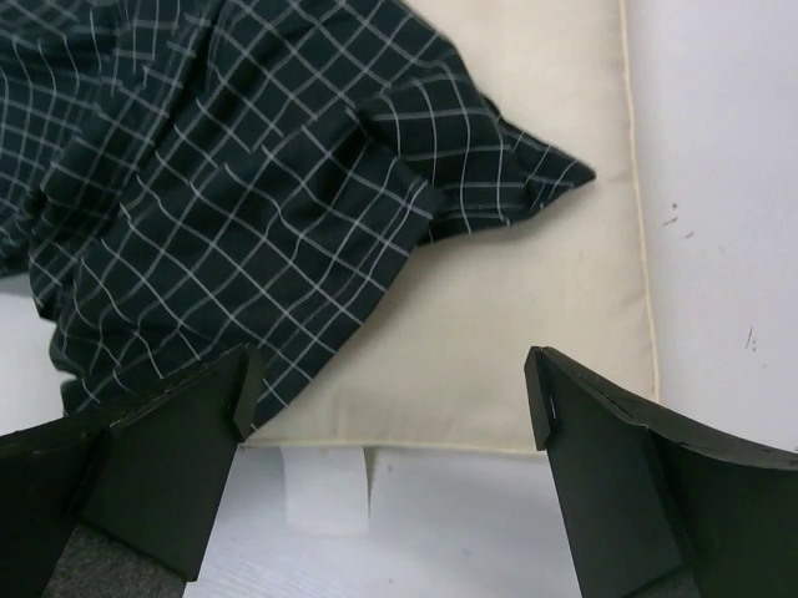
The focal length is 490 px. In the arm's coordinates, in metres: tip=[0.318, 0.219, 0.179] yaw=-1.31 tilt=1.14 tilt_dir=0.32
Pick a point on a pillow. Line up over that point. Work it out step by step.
Pillow: pixel (430, 374)
Going straight down, the gripper lands at: (425, 385)
Gap right in the image: about 0.004 m
Gap up in the image: about 0.006 m
Image right, in the arm's axes = (cos(yaw), sin(yaw)) = (cos(-1.31), sin(-1.31)) = (0.258, -0.966)
Image up, in the arm's axes = (-sin(yaw), cos(yaw)) = (0.966, 0.258)
Move = gap right * image right + gap up * image up = 0.004 * (0.258, -0.966) + 0.006 * (0.966, 0.258) = (0.007, -0.002) m
Target = tip + move = (0.318, 0.219) + (0.007, -0.002) = (0.325, 0.217) m
Distance to move = sqrt(0.007^2 + (-0.002)^2) = 0.007 m
Lined up already (within 0.02 m)? 0.007 < 0.02, so yes
